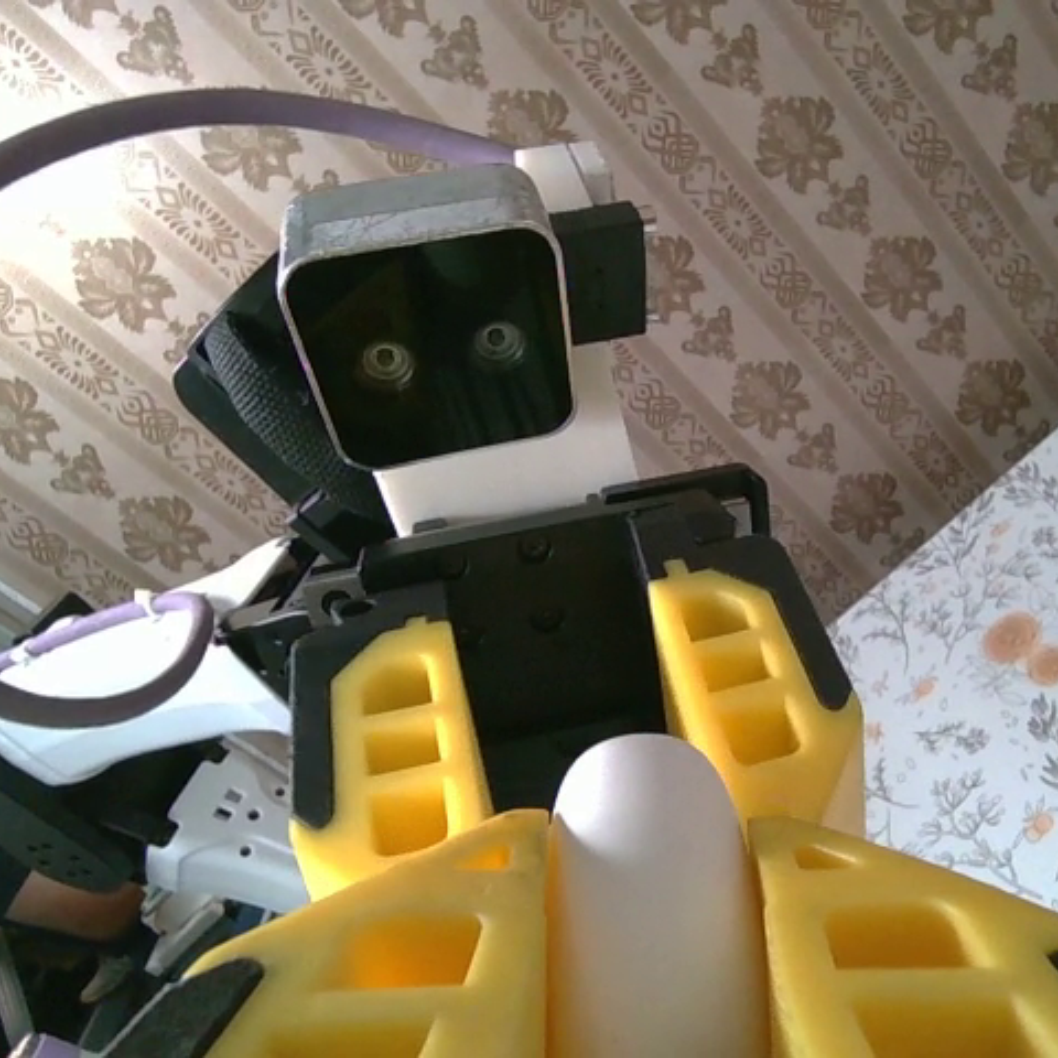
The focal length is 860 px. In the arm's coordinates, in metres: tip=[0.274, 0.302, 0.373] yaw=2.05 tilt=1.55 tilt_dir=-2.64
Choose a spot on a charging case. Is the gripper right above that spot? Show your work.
Charging case: at (642, 882)
Going straight down, the gripper lands at: (654, 856)
Gap right in the image ≈ 0.007 m
Gap up in the image ≈ -0.013 m
Image right, in the arm's axes = (cos(yaw), sin(yaw)) = (cos(2.05), sin(2.05)) = (-0.461, 0.887)
Image up, in the arm's axes = (-sin(yaw), cos(yaw)) = (-0.887, -0.461)
Move = gap right × image right + gap up × image up = 0.007 × (-0.461, 0.887) + (-0.013) × (-0.887, -0.461) = (0.008, 0.012) m
Goal = tip + move = (0.274, 0.302) + (0.008, 0.012) = (0.282, 0.314) m
Distance to move = √(0.008² + 0.012²) = 0.014 m
Lined up (within 0.02 m)? 0.014 < 0.02, so yes
